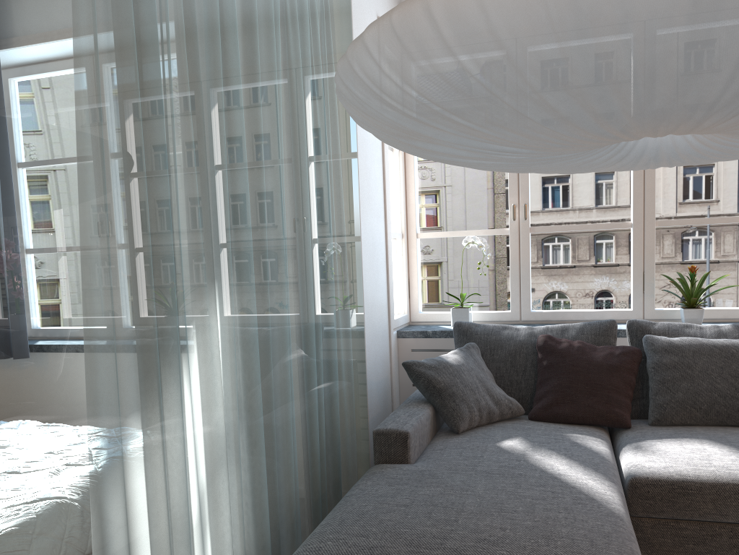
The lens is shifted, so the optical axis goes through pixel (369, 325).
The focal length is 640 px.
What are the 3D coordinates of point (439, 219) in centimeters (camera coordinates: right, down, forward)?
(678, -1023, 6154)

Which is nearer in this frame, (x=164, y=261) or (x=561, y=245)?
(x=164, y=261)

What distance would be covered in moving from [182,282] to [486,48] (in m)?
1.00

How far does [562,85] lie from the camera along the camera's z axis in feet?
3.35

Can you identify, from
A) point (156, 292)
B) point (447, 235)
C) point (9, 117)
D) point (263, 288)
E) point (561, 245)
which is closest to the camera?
point (9, 117)

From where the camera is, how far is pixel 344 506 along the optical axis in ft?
6.90

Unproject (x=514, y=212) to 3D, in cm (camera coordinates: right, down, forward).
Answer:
(86, -67, 376)

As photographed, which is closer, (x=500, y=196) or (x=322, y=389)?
(x=322, y=389)

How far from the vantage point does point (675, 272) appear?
5222 centimetres

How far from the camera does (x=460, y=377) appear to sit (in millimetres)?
2993

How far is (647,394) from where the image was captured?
303 centimetres

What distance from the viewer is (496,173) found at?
192 feet

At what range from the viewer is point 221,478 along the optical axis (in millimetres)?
1836

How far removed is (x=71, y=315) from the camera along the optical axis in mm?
1284

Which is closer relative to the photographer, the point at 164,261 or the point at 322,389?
the point at 164,261

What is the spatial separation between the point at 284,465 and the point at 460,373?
108cm

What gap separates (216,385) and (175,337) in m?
0.24

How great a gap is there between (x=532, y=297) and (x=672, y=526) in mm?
58387

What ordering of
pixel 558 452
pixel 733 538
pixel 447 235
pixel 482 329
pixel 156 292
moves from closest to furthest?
pixel 156 292 < pixel 733 538 < pixel 558 452 < pixel 482 329 < pixel 447 235

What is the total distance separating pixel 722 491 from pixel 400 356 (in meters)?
1.91

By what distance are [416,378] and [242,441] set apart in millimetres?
1200

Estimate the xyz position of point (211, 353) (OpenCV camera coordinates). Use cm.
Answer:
(-44, 8, 179)

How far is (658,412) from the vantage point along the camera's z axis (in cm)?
286
